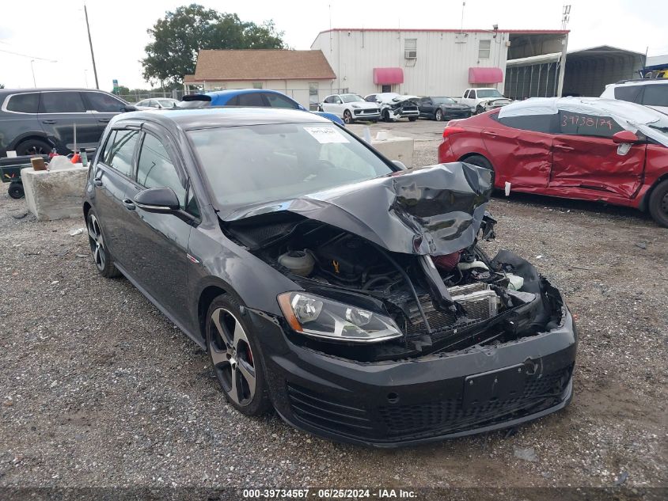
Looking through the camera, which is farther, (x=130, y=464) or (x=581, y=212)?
(x=581, y=212)

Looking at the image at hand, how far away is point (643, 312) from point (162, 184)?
385 centimetres

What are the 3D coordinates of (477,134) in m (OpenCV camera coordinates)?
(2.23, -1.79, 7.84)

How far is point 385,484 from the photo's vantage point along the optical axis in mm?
2338

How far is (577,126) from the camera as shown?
22.8ft

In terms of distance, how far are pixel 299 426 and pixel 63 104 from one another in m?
10.9

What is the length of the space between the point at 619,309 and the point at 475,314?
2.26 meters

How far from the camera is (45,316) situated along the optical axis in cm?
435

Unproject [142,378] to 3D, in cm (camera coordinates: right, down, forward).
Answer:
(-126, 84, 333)

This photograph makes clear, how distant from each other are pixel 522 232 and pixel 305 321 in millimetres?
4706

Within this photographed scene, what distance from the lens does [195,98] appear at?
9.15 meters

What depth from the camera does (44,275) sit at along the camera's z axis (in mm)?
5349

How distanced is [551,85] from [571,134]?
37453 millimetres

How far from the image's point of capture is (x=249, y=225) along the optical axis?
2.86 metres

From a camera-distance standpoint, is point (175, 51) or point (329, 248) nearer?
point (329, 248)

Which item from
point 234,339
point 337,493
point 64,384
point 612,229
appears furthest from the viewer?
point 612,229

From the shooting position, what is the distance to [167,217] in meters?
3.34

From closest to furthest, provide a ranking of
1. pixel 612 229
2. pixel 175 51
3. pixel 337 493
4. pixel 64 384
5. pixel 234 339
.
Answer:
pixel 337 493, pixel 234 339, pixel 64 384, pixel 612 229, pixel 175 51

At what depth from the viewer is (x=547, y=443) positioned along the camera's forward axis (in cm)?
260

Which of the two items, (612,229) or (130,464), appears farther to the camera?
(612,229)

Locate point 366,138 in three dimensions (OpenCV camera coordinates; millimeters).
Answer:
(653, -2219, 10047)

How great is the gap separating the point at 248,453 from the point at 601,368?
7.57 ft

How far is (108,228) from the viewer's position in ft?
14.9
